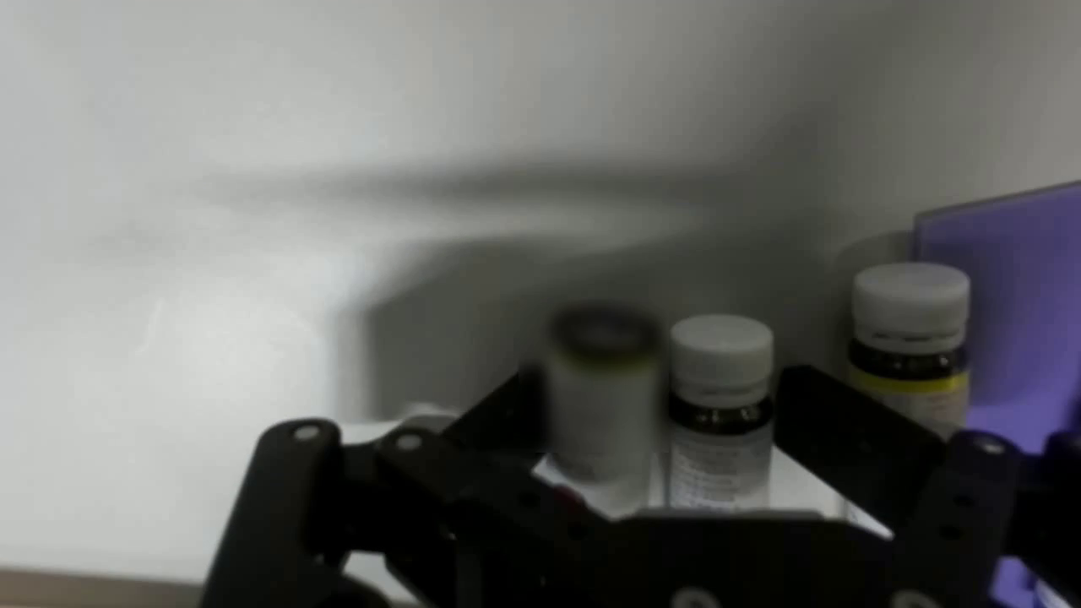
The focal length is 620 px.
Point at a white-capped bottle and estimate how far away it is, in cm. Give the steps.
Position in the image: (722, 343)
Endpoints: (669, 412), (773, 412)
Size in pixels = 773 − 669 = 104 px
True size ≈ 2.2 cm
Depth = focal length × true size / size in pixels = 620 × 2.2 / 104 = 13.1 cm
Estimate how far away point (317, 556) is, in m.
0.08
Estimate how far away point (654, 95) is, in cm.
13.1
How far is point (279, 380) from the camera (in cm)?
14.6
